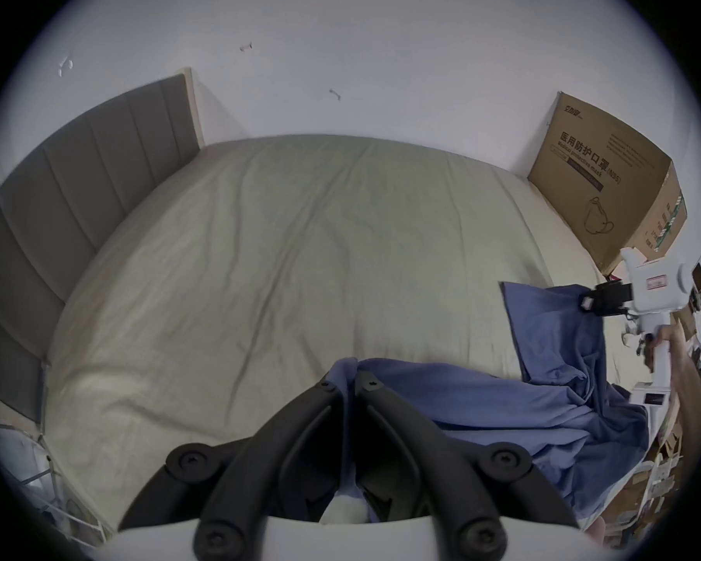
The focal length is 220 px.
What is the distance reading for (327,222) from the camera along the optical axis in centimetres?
37.3

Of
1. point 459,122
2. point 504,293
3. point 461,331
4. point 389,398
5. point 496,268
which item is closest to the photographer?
point 389,398

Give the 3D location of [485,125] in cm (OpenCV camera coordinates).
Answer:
(54.3, -62.2, 63.3)

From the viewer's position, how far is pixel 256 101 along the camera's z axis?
0.608m

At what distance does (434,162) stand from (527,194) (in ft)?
1.274

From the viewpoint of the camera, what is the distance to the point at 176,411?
6.62 inches

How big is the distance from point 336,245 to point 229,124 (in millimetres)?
823

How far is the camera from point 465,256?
0.348 meters

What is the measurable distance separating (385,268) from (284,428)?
0.897 feet

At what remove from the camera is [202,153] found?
0.649 meters

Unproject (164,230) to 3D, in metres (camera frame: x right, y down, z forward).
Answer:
(-0.391, -0.106, 0.348)

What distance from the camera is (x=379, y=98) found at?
0.616m

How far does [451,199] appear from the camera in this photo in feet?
1.537

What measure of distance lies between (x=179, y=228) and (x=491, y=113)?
1.082 metres

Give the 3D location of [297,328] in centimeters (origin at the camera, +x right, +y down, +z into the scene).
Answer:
(-6.2, 5.7, 25.0)

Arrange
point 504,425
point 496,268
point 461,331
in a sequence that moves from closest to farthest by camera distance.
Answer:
point 504,425 → point 461,331 → point 496,268

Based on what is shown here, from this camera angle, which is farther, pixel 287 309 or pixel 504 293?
pixel 504 293

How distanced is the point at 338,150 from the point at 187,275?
55.4 cm

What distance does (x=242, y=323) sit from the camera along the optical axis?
0.810 ft

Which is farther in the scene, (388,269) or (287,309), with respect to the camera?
(388,269)

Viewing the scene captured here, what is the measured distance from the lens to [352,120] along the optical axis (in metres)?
0.688

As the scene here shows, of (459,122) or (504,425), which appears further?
(459,122)

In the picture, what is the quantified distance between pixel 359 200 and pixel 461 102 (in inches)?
26.12
